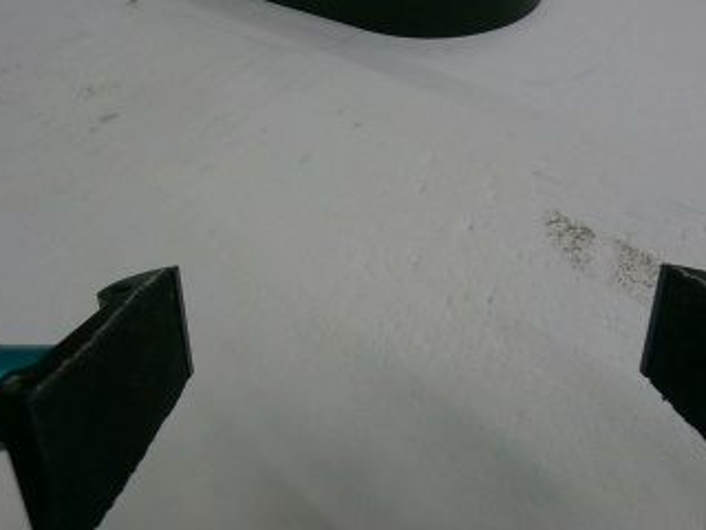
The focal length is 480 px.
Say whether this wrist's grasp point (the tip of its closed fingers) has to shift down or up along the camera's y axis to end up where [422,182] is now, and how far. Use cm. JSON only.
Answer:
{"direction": "up", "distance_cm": 4.1}

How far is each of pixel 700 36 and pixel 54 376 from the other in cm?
33.9

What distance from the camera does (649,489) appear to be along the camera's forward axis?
0.394ft

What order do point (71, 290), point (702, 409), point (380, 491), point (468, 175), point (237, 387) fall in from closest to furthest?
point (702, 409) < point (380, 491) < point (237, 387) < point (71, 290) < point (468, 175)

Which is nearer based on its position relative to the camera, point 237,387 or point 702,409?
point 702,409

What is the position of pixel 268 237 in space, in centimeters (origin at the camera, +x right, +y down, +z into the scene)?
(-3.2, -1.1, 18.4)

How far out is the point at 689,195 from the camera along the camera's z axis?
0.185 meters

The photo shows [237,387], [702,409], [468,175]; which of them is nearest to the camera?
[702,409]

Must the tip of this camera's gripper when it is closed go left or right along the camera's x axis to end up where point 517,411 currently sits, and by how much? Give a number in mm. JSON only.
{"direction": "right", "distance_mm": 35}

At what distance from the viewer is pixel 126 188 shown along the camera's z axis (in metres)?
0.208

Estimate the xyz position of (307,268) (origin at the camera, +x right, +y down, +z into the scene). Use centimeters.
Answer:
(-1.6, 0.1, 17.3)

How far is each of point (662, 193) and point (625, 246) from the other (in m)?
0.036

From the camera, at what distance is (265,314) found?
0.532 feet

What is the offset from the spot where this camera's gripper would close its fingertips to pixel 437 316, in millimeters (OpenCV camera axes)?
(17, 11, 45)

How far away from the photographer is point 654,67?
245mm

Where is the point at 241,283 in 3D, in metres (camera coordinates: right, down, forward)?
(-0.039, 0.007, 0.171)

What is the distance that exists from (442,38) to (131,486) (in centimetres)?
26.5

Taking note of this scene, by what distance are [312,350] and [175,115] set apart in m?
0.154

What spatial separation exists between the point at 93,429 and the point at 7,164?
0.213m

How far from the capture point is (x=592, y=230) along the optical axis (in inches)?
6.92

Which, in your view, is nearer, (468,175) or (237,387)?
(237,387)

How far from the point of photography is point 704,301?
0.261 ft

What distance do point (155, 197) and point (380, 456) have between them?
14.0 cm

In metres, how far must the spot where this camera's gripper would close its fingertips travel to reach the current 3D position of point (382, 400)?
0.044

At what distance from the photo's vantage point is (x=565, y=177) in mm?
195

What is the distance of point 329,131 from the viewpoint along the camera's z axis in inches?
8.85

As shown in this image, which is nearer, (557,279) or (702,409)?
(702,409)
